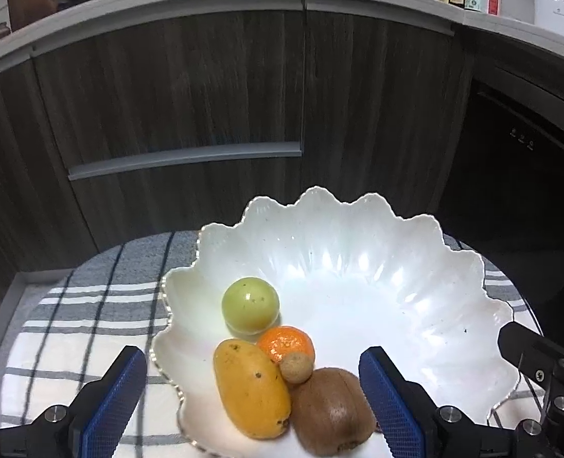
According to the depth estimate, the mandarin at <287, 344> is 8.6 inches from the camera.
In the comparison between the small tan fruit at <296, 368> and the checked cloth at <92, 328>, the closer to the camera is the small tan fruit.
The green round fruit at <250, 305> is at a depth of 9.4 inches.
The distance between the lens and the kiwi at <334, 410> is 6.7 inches.
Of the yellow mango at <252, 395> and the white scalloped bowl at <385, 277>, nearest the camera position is the yellow mango.
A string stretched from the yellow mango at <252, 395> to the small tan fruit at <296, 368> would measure 1.3 inches.
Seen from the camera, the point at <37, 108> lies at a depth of 21.2 inches.
